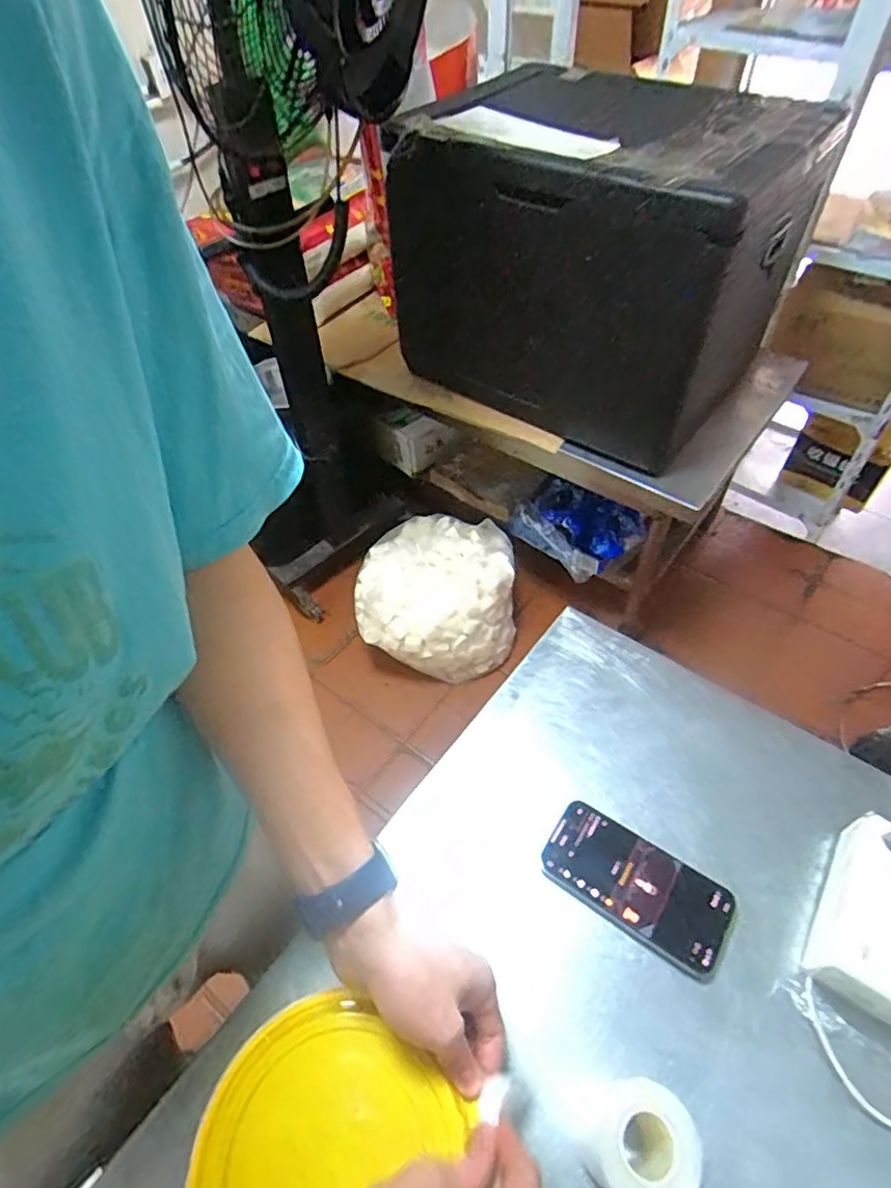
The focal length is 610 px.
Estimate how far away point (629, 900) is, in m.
0.48
